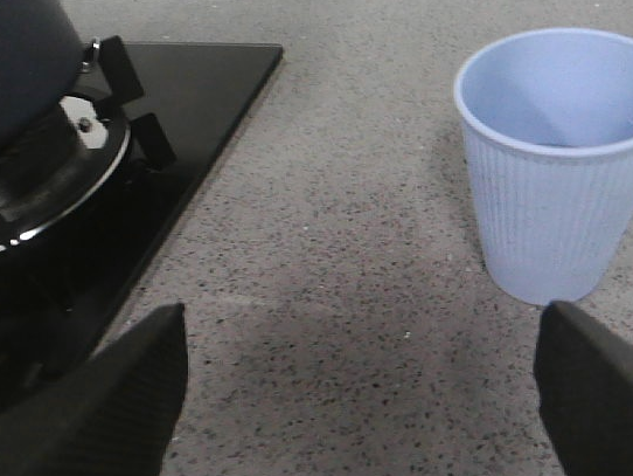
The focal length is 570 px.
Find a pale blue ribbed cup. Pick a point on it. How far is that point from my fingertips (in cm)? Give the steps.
Where the fingertips would meet: pixel (373, 344), depth ≈ 11.7 cm
Pale blue ribbed cup: pixel (569, 110), depth ≈ 26.2 cm
Ahead = object depth - fingertip depth = 26.2 - 11.7 = 14.5 cm
Right of the fingertips ≈ 9.0 cm
Down from the fingertips ≈ -6.8 cm
Total distance = sqrt(ahead^2 + right^2 + down^2) = sqrt(14.5^2 + 9.0^2 + (-6.8)^2) = 18.4 cm
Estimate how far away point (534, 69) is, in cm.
25.6
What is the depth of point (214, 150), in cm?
38.5
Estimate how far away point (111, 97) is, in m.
0.411
